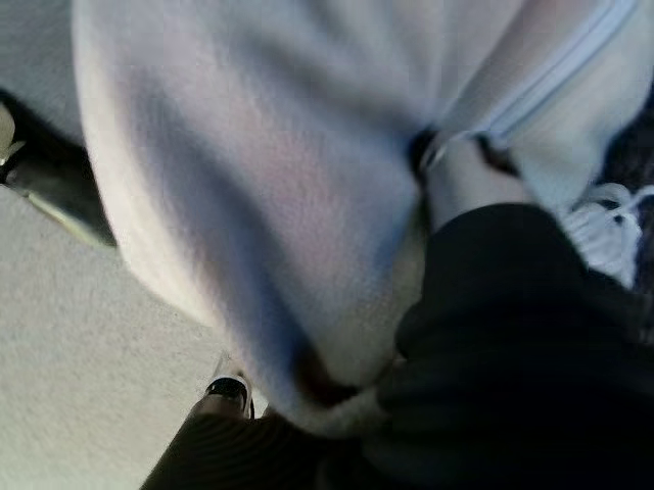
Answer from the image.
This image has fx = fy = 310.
Operator: What is the true 3D distance from pixel (80, 250) to pixel (66, 136)?
A) 19.0 centimeters
B) 10.6 centimeters
Robot: B
Operator: What is the true 3D distance from pixel (112, 252) to pixel (2, 172)?
A) 7.6 centimeters
B) 11.0 centimeters
Robot: B
Operator: What is the true 3D distance from pixel (15, 162) to pixel (30, 116)?
A) 7.5 centimeters
B) 4.3 centimeters
Robot: B
Operator: What is the distance between the camera and pixel (112, 252)?
A) 9.6 centimeters
B) 17.3 centimeters
C) 31.1 centimeters
Robot: C
Operator: Need depth of pixel (66, 136) from the camera.
A) 28.1 centimeters
B) 18.2 centimeters
Robot: A
